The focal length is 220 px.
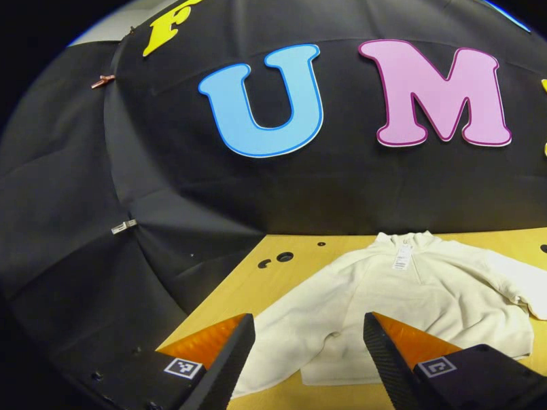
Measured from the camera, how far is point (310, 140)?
1.625 ft

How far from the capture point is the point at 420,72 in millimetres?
293

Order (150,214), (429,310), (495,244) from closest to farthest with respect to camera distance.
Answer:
1. (429,310)
2. (495,244)
3. (150,214)

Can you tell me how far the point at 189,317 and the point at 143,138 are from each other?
2.324 ft

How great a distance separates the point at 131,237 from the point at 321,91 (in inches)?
31.29

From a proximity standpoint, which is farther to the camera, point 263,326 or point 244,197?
point 244,197

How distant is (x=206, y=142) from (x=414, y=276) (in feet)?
2.284

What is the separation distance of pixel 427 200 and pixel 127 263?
38.98 inches

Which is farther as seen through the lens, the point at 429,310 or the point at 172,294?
the point at 172,294

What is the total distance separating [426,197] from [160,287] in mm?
958

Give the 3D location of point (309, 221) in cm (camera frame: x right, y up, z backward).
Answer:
(10.9, -5.7, -65.3)

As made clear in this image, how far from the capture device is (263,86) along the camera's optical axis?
1.528 feet

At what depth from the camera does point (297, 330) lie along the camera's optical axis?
1.116ft

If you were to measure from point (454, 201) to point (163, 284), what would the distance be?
1.020 m

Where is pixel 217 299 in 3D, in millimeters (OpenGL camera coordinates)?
(-159, -278, -515)

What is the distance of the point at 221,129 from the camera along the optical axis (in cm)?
56.6

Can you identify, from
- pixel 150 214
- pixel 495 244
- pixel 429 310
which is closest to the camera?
pixel 429 310

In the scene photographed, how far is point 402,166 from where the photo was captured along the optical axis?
442 mm

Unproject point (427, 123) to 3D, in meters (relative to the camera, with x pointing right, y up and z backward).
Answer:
(0.320, 0.213, -0.355)

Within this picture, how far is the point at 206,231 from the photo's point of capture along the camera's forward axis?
2.528 ft

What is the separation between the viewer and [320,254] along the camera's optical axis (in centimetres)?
60.0

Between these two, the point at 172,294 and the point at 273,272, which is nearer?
the point at 273,272

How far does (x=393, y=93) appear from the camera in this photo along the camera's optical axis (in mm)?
352
